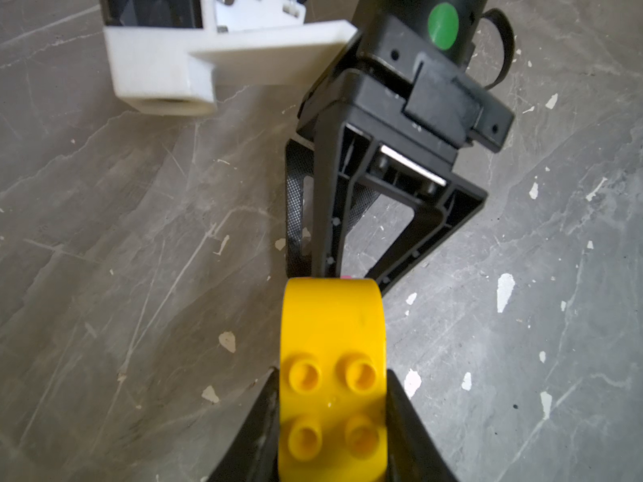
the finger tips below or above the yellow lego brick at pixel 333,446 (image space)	above
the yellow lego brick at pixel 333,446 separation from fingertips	0.8 in
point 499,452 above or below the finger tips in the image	below
